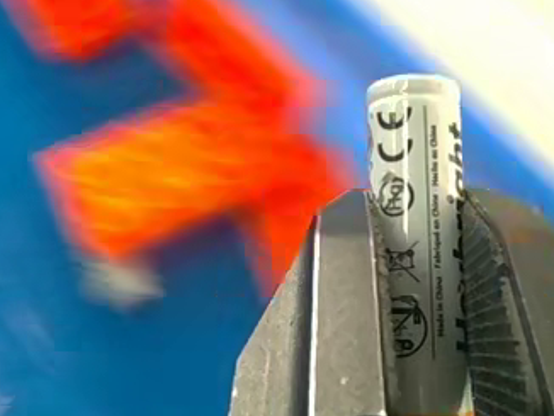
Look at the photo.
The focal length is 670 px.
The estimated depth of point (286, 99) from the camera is 7.9 in.
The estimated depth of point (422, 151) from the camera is 3.7 in.
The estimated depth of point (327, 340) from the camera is 2.6 in.
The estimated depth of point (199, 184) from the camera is 7.4 in.
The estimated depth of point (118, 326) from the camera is 7.2 in.
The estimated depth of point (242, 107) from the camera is 7.8 in.
